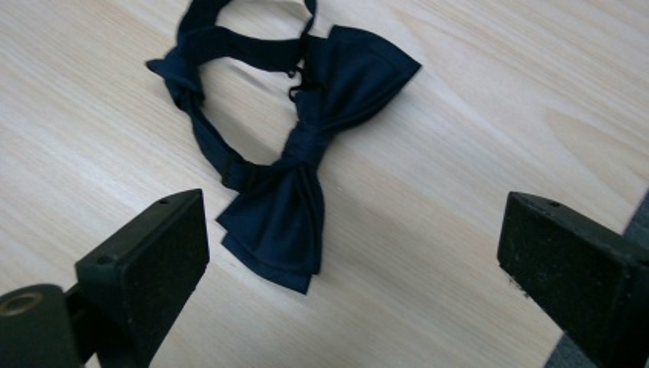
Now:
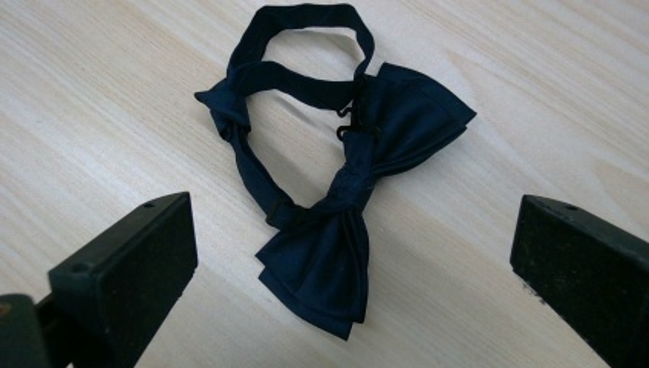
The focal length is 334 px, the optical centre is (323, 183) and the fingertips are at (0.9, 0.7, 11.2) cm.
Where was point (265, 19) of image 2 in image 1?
out of view
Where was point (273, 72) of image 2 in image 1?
[222, 38]
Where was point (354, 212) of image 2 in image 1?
[306, 169]
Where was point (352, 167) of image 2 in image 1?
[303, 125]
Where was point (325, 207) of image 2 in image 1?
[277, 165]
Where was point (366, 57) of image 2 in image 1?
[311, 16]
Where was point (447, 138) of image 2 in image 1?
[393, 89]
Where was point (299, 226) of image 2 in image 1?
[254, 186]
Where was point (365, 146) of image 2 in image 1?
[314, 103]
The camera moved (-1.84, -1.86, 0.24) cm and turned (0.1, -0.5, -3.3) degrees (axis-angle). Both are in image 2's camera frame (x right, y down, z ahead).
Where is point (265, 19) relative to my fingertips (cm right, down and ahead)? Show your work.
In image 1: out of view, so can't triangulate
Estimated depth: about 15.9 cm
Right of the camera = (x - centre x) * depth / focal length = (265 - 323) * 15.9 / 334 = -2.8 cm
Down from the camera = (y - centre y) * depth / focal length = (19 - 183) * 15.9 / 334 = -7.8 cm
From the fingertips = (right, down, depth) - fingertips = (-2.8, -7.8, 15.9) - (0.9, 0.7, 11.2) = (-3.7, -8.5, 4.7) cm
Would closing now pinch that exact spot? no
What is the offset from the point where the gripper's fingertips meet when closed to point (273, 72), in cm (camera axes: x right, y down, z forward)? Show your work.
In image 1: (222, 38)
Lens distortion: small
Without the rotation = (222, 38) rotated by (-0.1, 0.5, 3.3) degrees = (234, 34)
Parallax in x = 234 - 273 = -39 px
Pixels from centre = 234 - 323 = -89 px
Depth = (focal length * move right - pixels from centre * move ahead) / parallax = (334 * (-1.84) - (-89) * 0.24) / (-39) = (-614.56 - (-21.36)) / (-39) = -593.2 / (-39) = 15.2 cm
Right of the camera = (x - centre x) * depth / focal length = (273 - 323) * 15.2 / 334 = -2.3 cm
Down from the camera = (y - centre y) * depth / focal length = (72 - 183) * 15.2 / 334 = -5.1 cm
From the fingertips = (right, down, depth) - fingertips = (-2.3, -5.1, 15.2) - (0.9, 0.7, 11.2) = (-3.2, -5.8, 4.0) cm
Would closing now pinch that exact spot? no
